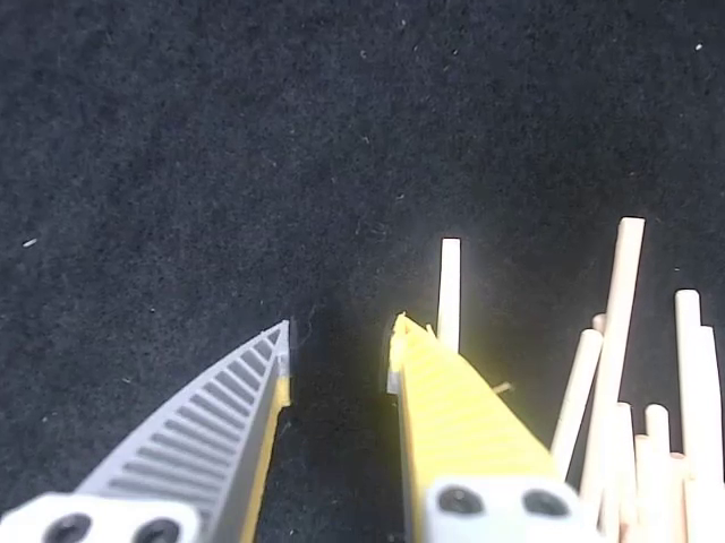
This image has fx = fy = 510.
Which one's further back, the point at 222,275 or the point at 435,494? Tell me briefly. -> Probably the point at 222,275.
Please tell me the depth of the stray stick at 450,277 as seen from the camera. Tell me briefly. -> I'd estimate 139 millimeters.
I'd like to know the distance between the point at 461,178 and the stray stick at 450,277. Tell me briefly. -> 27 millimeters
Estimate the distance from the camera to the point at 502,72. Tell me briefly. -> 138 millimeters or so.
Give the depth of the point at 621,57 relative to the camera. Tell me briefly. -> It's 142 millimeters away.
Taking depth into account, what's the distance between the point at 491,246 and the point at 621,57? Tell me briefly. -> 63 millimeters or so.
